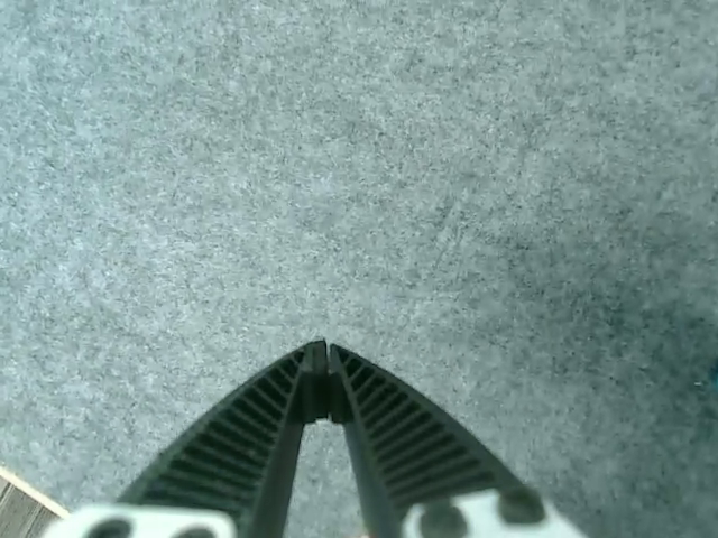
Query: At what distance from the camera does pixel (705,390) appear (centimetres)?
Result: 25.0 cm
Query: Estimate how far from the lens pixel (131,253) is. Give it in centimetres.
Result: 28.2 cm
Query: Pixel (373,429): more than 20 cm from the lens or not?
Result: no
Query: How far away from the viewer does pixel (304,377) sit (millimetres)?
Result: 119 mm
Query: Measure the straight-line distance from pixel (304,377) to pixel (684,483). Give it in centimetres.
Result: 23.0 cm
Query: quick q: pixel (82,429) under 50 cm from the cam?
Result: yes
